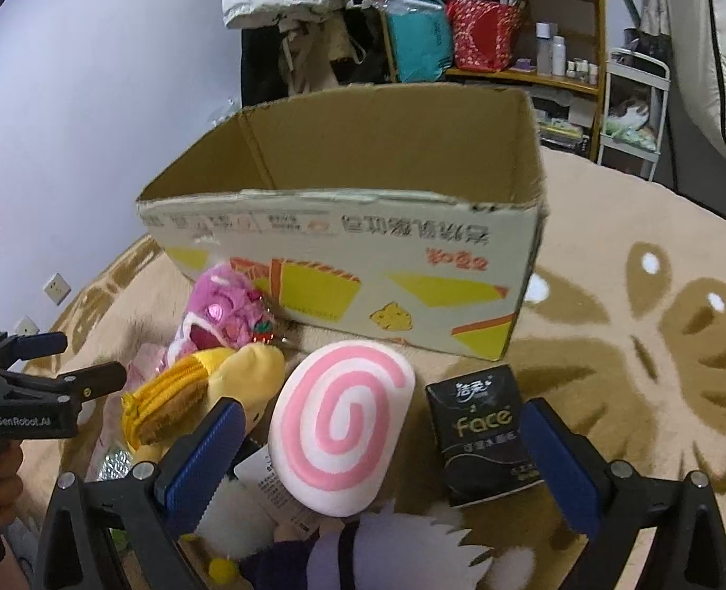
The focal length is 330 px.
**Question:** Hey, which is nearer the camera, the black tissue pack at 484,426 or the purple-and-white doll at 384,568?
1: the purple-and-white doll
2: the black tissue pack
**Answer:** 1: the purple-and-white doll

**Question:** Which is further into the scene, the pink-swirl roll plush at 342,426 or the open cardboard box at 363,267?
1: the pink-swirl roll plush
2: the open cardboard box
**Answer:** 2: the open cardboard box

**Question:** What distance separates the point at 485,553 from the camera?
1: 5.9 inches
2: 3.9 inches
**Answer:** 2: 3.9 inches

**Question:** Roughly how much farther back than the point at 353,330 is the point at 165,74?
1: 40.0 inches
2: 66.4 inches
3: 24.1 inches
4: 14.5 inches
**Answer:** 3: 24.1 inches

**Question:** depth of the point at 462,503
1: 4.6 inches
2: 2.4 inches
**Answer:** 1: 4.6 inches

